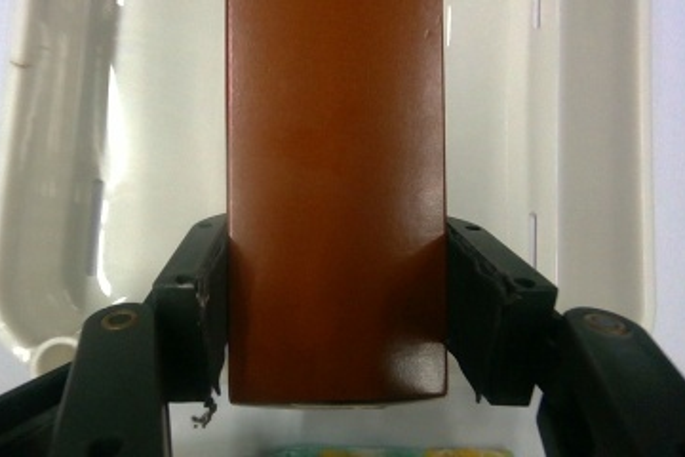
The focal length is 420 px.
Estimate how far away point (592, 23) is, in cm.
15.9
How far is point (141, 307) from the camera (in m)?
0.065
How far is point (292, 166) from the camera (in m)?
0.080
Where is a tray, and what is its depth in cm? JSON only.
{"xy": [50, 189], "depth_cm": 13.3}
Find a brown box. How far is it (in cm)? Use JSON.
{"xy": [335, 189], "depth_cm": 8.0}
